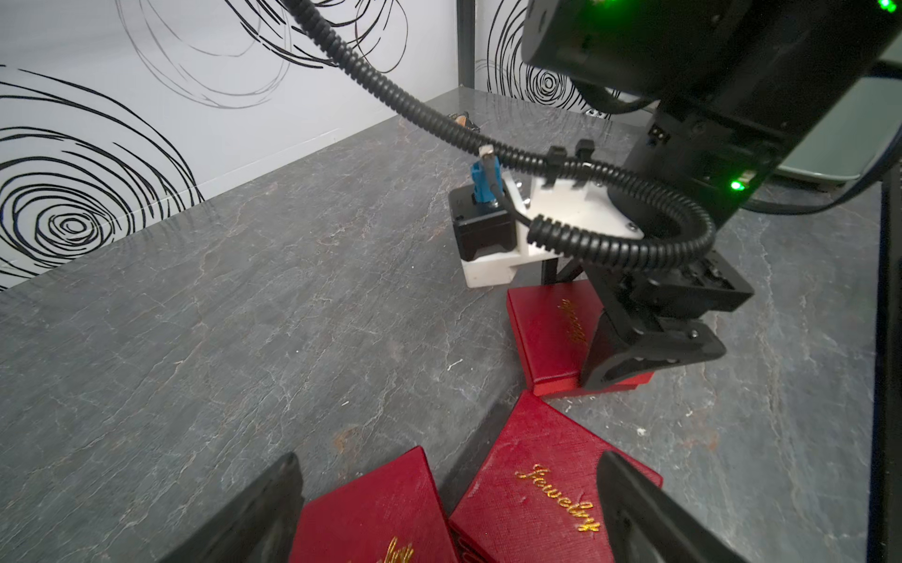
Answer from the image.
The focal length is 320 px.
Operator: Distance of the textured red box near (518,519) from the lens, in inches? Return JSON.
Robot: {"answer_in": 6}
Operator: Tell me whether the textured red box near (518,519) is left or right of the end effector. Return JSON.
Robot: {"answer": "right"}
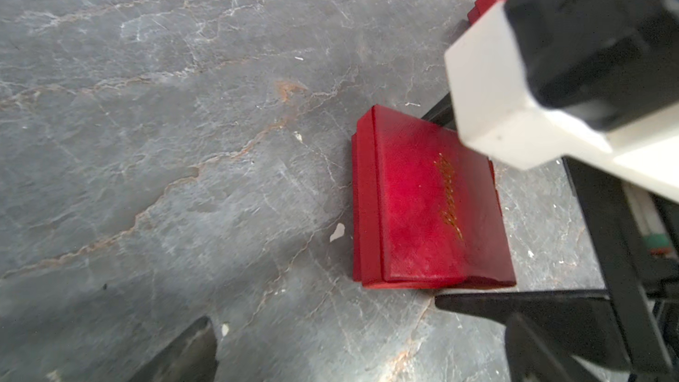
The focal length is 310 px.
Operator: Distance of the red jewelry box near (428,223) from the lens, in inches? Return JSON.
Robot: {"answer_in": 6}
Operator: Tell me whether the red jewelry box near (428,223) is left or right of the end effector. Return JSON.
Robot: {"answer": "right"}
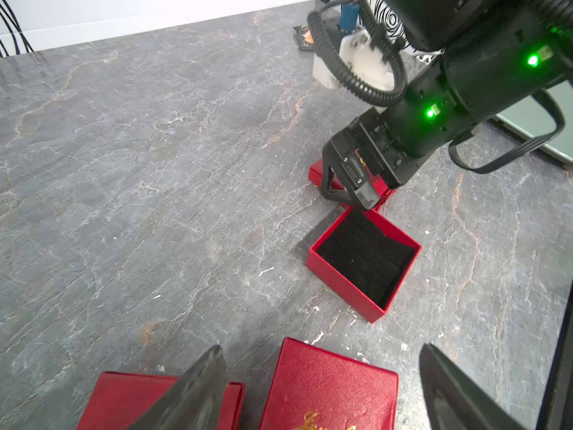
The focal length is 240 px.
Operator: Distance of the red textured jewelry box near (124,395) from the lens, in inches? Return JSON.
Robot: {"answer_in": 6}
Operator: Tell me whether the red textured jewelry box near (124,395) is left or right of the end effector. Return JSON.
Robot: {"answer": "left"}
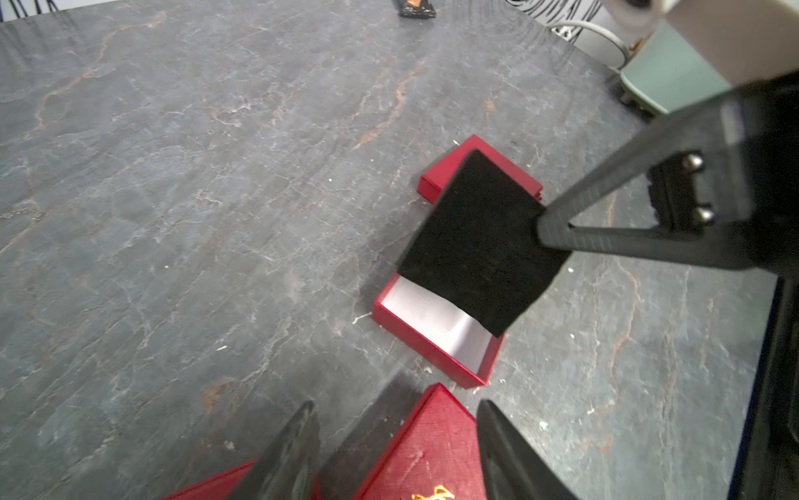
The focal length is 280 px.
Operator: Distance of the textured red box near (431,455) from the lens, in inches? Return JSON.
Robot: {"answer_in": 6}
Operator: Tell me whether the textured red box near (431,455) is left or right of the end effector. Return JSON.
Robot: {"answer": "right"}
